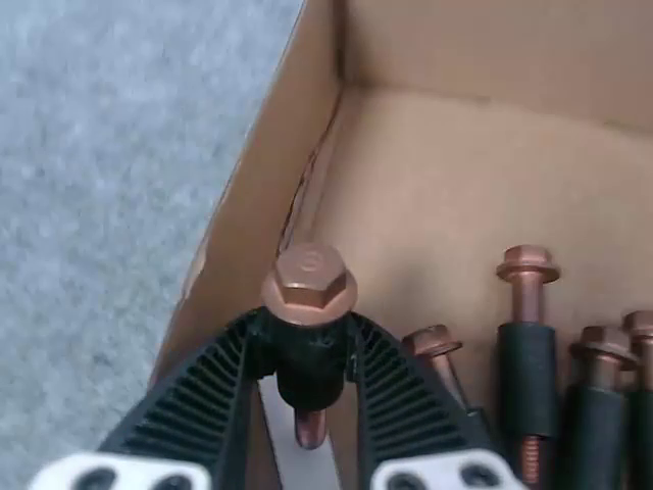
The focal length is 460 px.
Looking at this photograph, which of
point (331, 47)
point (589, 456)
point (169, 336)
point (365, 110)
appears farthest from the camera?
point (365, 110)

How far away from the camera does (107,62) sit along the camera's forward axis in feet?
0.754

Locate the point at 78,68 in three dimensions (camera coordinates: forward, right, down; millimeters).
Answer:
(228, -128, -87)

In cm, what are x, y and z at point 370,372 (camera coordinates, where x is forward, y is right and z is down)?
(10.4, 0.8, 2.9)

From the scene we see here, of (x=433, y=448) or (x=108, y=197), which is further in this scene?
(x=108, y=197)

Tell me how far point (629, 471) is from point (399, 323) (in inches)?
3.33

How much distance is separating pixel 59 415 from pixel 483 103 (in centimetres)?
20.9

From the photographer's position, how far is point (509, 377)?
0.153 m

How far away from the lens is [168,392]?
9.4 cm

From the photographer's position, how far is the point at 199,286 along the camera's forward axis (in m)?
0.120

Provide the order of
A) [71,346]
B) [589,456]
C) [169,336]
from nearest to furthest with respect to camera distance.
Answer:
[169,336] < [589,456] < [71,346]

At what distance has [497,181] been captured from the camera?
0.657 feet

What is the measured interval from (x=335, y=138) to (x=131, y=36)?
124mm

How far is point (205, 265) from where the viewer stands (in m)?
0.121

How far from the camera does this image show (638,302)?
0.585 ft

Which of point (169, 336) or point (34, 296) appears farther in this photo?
point (34, 296)

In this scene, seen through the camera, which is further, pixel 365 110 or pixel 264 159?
pixel 365 110

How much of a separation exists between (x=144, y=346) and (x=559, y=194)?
0.587ft

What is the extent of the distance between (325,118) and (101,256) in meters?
0.111

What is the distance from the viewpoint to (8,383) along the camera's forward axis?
0.538 feet

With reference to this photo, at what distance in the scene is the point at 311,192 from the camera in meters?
0.195

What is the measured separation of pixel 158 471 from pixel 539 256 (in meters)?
0.142

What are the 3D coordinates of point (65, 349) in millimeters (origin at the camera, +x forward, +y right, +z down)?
(169, -99, 38)
